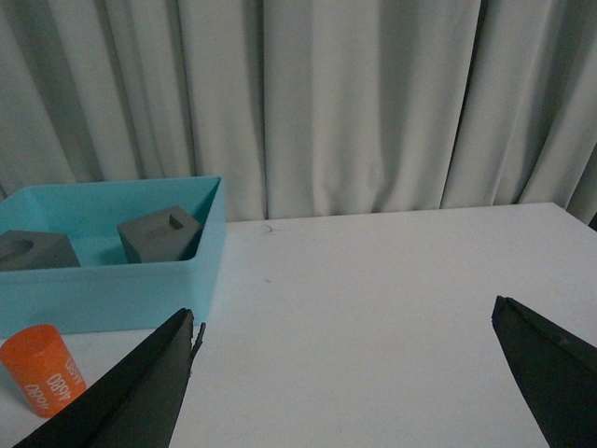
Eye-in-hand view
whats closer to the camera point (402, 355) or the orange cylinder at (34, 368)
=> the orange cylinder at (34, 368)
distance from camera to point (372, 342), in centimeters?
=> approx. 42.5 cm
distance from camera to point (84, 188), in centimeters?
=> approx. 58.6 cm
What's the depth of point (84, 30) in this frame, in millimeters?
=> approx. 490 mm
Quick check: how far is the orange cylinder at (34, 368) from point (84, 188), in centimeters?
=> approx. 34.5 cm
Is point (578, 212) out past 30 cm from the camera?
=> yes
